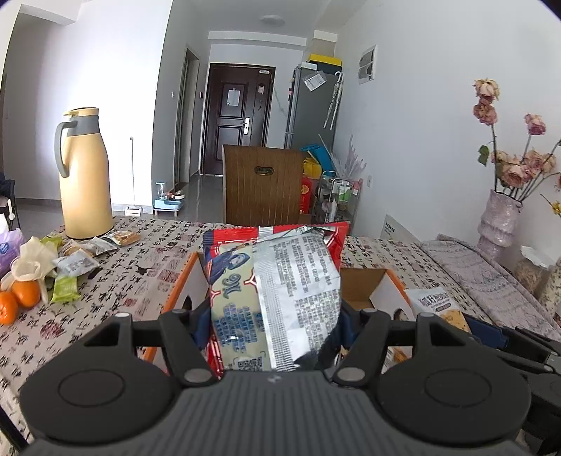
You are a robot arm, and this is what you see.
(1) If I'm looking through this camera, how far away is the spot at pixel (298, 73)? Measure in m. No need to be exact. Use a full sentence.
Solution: Relative to the camera, the spot at pixel (298, 73) sits at a depth of 2.5 m.
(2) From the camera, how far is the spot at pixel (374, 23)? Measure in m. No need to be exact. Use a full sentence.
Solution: The distance between the camera and the spot at pixel (374, 23) comes out to 1.6 m.
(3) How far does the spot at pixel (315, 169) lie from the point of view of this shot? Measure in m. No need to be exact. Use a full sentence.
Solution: Measured from the camera, the spot at pixel (315, 169) is 2.6 m away.
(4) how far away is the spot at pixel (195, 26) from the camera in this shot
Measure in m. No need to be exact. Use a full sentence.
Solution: The spot at pixel (195, 26) lies at roughly 2.6 m from the camera.
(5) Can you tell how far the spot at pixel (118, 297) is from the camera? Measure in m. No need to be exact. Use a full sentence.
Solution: The camera depth at the spot at pixel (118, 297) is 0.4 m.
